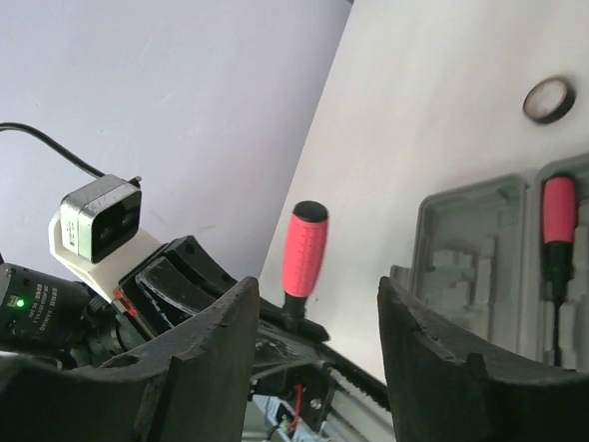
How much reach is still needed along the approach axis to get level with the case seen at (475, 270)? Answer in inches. 4.9 in
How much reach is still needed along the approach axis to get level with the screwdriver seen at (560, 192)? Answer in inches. 5.4 in
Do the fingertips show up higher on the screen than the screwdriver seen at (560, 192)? no
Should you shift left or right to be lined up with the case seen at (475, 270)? right
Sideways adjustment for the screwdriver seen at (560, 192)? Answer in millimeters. right by 190 mm
